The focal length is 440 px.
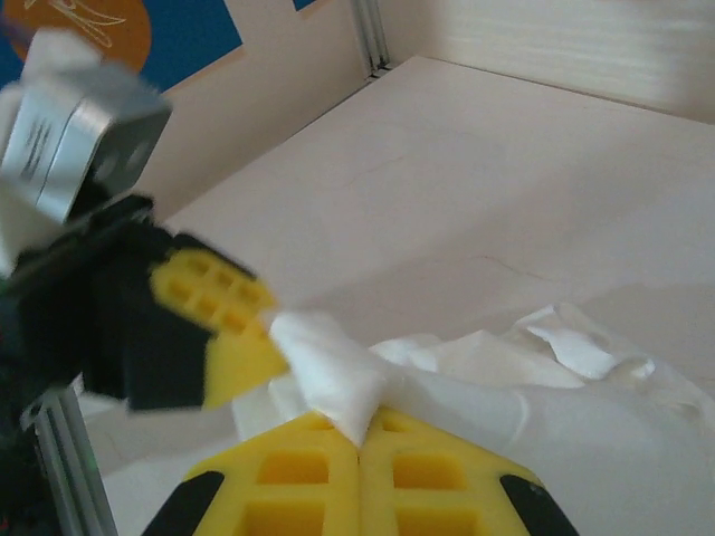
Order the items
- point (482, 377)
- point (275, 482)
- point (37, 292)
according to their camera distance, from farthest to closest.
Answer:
point (482, 377) → point (37, 292) → point (275, 482)

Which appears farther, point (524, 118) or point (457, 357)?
point (524, 118)

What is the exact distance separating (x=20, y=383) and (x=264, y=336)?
0.264 feet

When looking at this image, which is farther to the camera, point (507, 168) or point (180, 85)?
point (180, 85)

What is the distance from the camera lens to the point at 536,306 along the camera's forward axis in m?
0.389

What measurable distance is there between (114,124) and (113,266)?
58 mm

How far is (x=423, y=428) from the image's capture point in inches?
3.10

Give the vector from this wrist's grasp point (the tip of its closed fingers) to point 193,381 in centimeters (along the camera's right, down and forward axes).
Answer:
(-6.2, 0.9, 6.9)

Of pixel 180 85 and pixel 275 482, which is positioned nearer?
pixel 275 482

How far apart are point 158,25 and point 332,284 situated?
431mm

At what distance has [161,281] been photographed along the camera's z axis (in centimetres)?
16.4

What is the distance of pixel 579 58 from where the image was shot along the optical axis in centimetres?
54.9

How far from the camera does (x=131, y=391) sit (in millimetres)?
168

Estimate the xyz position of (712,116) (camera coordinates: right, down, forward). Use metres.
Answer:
(0.393, -0.167, 0.479)

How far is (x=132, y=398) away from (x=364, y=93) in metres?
0.657

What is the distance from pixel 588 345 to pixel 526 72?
47.3 cm

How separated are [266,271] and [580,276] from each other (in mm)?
328

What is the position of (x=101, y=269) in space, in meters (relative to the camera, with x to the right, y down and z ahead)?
(-0.093, 0.001, 0.160)

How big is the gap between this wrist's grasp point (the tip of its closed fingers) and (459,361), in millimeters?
243

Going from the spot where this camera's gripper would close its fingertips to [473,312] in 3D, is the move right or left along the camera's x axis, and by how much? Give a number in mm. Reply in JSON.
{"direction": "right", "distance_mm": 106}

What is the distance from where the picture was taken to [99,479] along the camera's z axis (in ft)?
1.281

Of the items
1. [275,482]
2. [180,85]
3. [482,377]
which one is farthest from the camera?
[180,85]

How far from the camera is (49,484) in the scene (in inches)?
15.61

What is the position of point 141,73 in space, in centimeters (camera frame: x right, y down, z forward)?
(-29.2, -26.6, 59.3)

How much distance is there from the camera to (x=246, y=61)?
2.233ft

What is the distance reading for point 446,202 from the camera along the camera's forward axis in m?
0.505

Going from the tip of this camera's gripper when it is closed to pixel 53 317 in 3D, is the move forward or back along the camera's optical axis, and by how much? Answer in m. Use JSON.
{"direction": "forward", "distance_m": 0.051}
